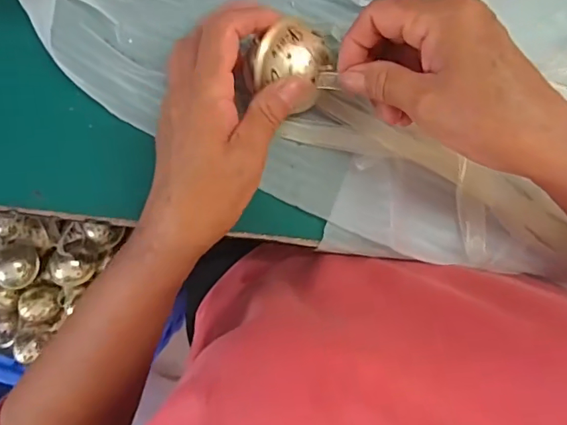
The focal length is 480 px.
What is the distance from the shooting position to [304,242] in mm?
321

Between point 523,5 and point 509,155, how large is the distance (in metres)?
0.16

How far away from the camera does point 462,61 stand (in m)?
0.22

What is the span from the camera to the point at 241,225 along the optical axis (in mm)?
324

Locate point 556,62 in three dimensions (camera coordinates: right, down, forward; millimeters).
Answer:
(171, -94, 294)

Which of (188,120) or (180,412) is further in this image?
(188,120)

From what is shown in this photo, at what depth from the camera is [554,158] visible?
0.22 meters

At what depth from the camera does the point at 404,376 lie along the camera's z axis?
21.8cm

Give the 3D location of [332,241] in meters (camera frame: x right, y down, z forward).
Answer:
(0.032, 0.018, 0.317)

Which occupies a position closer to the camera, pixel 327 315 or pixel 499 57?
pixel 499 57

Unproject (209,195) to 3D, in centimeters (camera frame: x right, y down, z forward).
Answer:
(-3.8, -0.9, 24.6)

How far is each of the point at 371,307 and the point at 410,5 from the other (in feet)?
0.52

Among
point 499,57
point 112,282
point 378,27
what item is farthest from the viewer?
point 112,282

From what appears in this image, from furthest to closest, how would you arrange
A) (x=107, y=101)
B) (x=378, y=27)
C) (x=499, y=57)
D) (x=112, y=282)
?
(x=107, y=101)
(x=112, y=282)
(x=378, y=27)
(x=499, y=57)

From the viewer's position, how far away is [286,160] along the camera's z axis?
321mm

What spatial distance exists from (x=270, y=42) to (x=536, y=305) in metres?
0.20

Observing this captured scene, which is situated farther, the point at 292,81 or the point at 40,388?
the point at 40,388

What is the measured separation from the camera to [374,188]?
1.007ft

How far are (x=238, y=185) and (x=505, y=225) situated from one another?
17.6 centimetres

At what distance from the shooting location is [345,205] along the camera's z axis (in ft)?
1.02

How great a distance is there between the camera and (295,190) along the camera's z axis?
31.9cm

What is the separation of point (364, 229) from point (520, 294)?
94 millimetres

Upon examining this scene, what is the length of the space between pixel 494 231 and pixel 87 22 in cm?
30.1
